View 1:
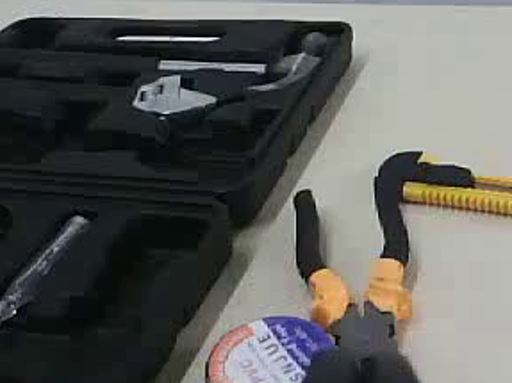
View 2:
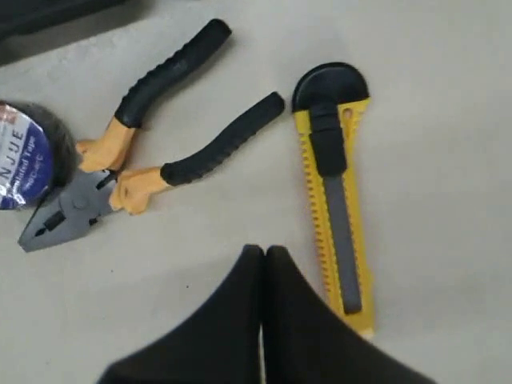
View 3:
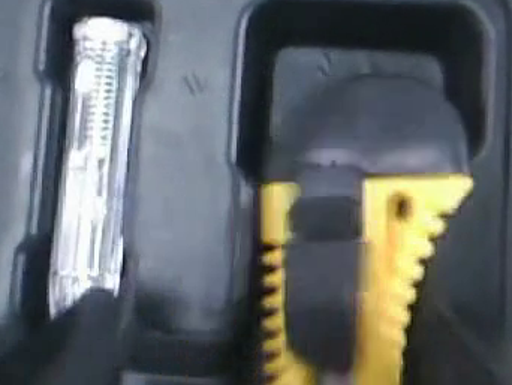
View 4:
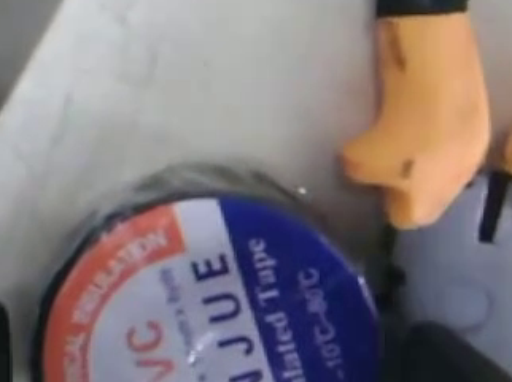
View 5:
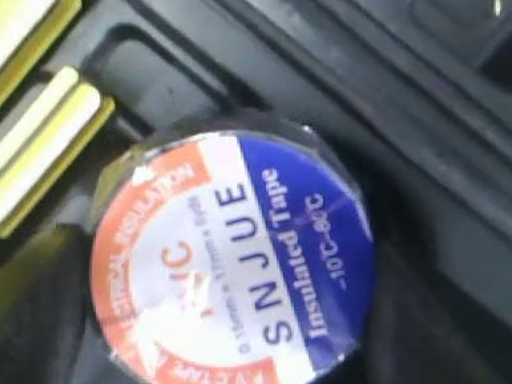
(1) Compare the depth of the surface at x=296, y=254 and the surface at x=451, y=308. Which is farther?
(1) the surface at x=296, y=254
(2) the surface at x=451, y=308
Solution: 1
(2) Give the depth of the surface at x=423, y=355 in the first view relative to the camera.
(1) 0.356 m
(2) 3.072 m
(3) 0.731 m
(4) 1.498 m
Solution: 1
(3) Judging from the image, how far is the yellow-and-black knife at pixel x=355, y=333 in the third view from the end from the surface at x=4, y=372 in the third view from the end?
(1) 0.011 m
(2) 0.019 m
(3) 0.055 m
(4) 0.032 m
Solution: 3
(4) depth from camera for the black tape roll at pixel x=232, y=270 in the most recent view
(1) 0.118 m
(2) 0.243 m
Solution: 1
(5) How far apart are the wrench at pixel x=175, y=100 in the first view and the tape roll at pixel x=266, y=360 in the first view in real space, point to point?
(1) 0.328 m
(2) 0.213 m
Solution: 2
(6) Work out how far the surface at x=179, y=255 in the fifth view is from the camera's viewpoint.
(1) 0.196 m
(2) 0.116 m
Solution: 2
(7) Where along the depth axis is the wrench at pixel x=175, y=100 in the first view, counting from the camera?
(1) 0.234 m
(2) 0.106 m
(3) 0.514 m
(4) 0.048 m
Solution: 3
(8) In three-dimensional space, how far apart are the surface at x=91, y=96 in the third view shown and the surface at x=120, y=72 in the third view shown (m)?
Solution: 0.007 m.
